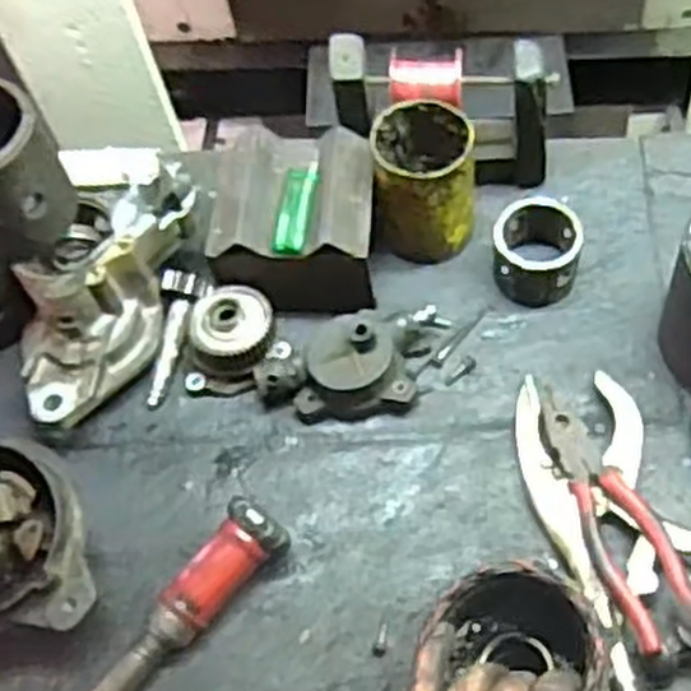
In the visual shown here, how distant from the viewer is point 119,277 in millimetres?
758

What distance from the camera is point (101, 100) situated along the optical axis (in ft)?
3.414

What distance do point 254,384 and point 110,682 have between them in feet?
0.750

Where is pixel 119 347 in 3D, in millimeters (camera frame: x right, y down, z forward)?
(-164, 3, 774)

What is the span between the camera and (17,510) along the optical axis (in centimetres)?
64.8

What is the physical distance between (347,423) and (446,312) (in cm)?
12.2

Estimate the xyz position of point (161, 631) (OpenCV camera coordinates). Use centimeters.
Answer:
(-11.7, 18.9, 66.9)

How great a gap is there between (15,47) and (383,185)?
0.434 meters

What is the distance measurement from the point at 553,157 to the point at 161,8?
655 millimetres

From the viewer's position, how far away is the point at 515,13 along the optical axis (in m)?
2.426

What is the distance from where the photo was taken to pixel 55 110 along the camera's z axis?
3.431ft

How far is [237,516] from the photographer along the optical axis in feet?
2.225

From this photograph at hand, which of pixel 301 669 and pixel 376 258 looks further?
pixel 376 258

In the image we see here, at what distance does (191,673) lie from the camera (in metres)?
0.681

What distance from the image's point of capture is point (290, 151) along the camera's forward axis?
0.796 m

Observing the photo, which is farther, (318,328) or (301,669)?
(318,328)

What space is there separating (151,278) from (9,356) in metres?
0.138

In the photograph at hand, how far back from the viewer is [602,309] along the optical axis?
2.552 ft

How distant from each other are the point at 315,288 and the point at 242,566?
22.3cm

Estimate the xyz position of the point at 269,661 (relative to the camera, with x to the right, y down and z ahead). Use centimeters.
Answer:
(-4.8, 21.2, 67.1)
